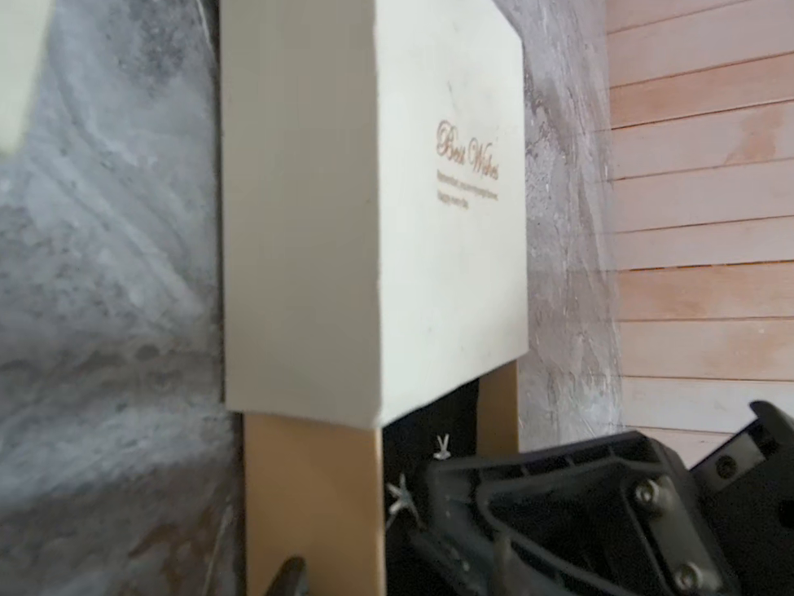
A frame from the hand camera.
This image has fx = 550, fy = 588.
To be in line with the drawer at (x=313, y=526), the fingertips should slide 1.5 centimeters left.
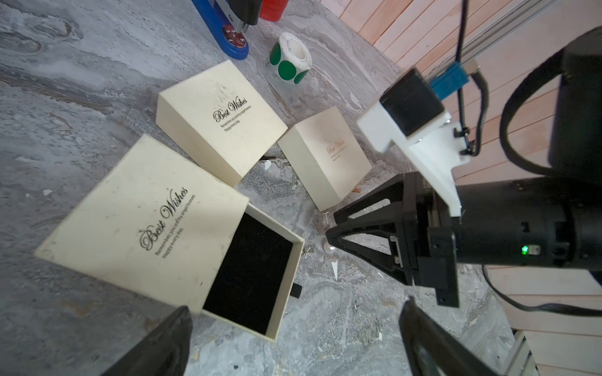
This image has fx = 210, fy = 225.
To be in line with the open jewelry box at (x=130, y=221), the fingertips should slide 9.0 centimeters left.
